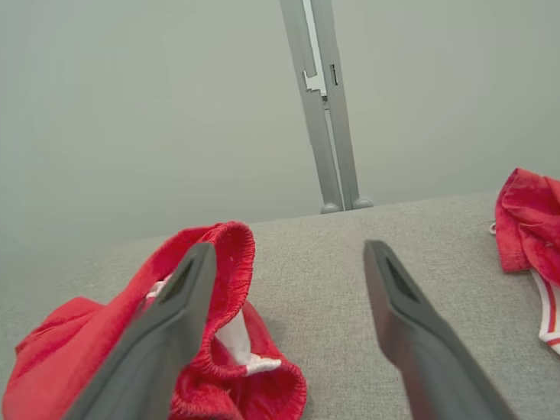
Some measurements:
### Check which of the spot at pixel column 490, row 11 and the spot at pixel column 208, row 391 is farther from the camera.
the spot at pixel column 490, row 11

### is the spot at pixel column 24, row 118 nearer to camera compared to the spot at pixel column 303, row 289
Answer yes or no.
no

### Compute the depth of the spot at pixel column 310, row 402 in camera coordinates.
236 mm

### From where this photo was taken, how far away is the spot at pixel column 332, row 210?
785 mm

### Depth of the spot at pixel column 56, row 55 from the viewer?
732 mm

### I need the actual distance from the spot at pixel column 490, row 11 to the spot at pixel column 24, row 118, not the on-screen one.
911 mm

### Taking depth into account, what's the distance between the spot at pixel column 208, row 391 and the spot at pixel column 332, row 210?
618 mm

